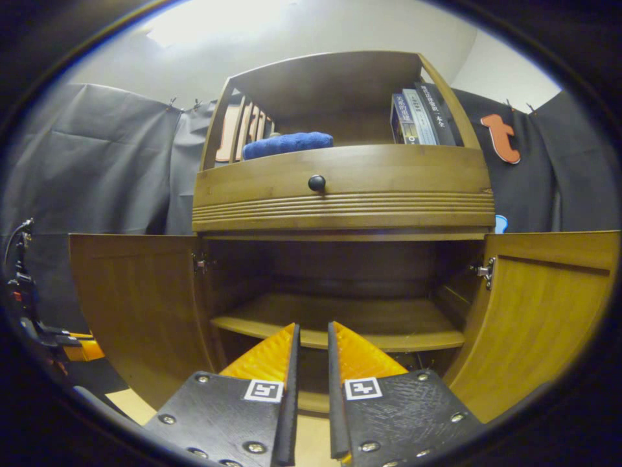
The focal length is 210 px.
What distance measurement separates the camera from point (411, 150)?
10.82 inches

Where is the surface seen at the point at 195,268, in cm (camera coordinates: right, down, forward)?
(-22.0, 7.3, 34.7)

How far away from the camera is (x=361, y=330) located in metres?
0.374

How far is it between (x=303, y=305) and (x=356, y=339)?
0.439 metres

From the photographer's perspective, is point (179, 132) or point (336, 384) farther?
point (179, 132)

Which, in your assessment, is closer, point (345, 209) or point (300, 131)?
point (345, 209)

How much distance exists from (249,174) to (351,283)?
0.477m

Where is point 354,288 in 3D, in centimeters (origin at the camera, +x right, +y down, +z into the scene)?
(13.9, 19.9, 62.7)

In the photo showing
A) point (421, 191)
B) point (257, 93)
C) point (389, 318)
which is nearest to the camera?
point (421, 191)

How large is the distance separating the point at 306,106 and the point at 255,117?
20.1cm

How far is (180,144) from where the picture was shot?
2.383ft

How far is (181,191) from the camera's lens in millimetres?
730

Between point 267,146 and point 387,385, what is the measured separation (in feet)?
1.423

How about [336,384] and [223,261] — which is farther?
[223,261]

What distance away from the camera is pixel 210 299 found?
382 millimetres

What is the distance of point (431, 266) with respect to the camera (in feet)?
1.858

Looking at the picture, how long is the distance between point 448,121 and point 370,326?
55.2 centimetres

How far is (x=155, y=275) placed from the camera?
0.840 feet

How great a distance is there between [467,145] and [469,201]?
0.150 meters

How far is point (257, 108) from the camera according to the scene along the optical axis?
652mm

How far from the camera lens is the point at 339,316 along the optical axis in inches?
17.98

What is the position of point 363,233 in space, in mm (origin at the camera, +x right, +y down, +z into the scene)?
(74, -1, 288)

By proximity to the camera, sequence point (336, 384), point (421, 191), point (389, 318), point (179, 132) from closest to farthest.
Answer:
point (336, 384), point (421, 191), point (389, 318), point (179, 132)
